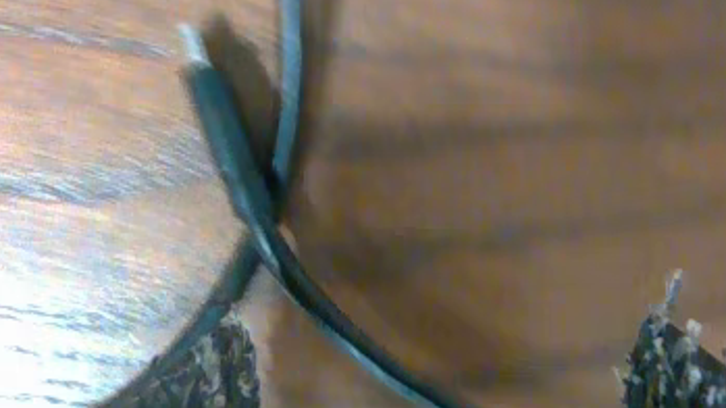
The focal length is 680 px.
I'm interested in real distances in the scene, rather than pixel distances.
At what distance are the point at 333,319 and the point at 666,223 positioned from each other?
6.6 centimetres

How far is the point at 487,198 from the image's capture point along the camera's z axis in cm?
12.3

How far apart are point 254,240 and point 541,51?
0.206 feet

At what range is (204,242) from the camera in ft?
0.388

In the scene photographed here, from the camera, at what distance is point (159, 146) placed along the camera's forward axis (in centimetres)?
11.7

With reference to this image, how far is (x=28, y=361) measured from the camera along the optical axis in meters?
0.116

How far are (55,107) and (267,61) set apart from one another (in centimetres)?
3.5

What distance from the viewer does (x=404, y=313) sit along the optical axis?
122 mm

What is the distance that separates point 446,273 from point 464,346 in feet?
0.044

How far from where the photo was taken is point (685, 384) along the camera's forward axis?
75 millimetres

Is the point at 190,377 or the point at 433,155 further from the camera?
the point at 433,155

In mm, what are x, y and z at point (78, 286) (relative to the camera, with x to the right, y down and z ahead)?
(-46, 13, 117)

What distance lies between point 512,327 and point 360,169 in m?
0.040

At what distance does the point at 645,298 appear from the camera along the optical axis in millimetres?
127

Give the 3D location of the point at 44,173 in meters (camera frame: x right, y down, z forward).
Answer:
(-0.052, -0.005, 0.115)

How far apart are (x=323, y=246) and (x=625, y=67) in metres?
0.067

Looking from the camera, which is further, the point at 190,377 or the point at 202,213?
the point at 202,213

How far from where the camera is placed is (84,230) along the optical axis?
116 mm

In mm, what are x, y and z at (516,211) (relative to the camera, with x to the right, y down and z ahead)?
(29, 1, 123)

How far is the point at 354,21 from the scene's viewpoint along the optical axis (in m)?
0.119
